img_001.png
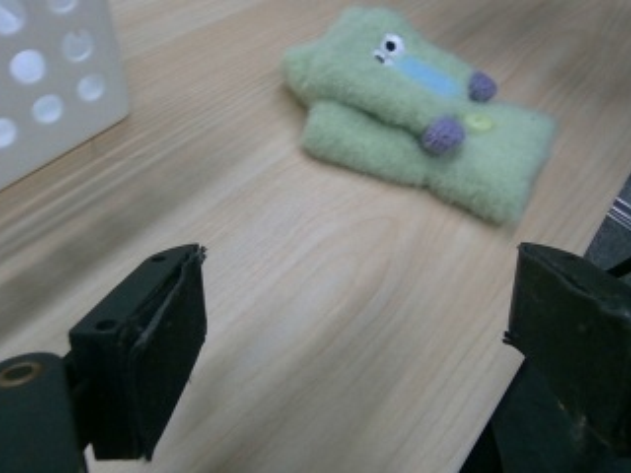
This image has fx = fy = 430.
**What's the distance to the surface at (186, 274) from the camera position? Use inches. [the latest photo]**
3.3

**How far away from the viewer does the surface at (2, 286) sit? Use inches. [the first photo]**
4.8

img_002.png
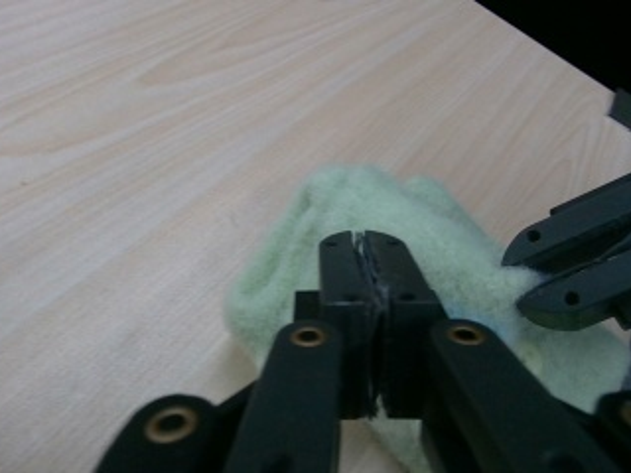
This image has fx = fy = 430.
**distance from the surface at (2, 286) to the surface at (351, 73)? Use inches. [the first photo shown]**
5.2

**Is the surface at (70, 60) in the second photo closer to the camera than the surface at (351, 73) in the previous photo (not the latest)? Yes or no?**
No.

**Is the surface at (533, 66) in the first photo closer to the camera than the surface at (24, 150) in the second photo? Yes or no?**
No.

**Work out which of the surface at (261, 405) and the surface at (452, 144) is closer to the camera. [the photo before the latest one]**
surface at (261, 405)

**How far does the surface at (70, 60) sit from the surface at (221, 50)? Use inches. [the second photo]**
2.9

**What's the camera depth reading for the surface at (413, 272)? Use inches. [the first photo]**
5.8

